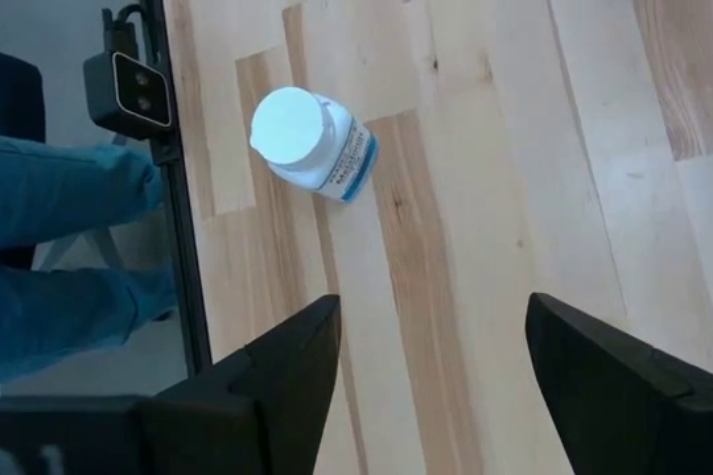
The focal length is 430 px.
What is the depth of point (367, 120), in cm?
28.9
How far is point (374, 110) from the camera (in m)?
0.289
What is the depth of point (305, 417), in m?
0.076
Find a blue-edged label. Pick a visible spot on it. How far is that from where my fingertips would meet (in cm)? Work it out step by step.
Where the fingertips would meet: at (439, 314), depth ≈ 10.9 cm
Blue-edged label: at (353, 161), depth ≈ 25.1 cm
Ahead = object depth - fingertip depth = 25.1 - 10.9 = 14.2 cm
Right of the fingertips ≈ -3.7 cm
Down from the fingertips ≈ -6.5 cm
Distance = sqrt(ahead^2 + right^2 + down^2) = sqrt(14.2^2 + (-3.7)^2 + (-6.5)^2) = 16.0 cm
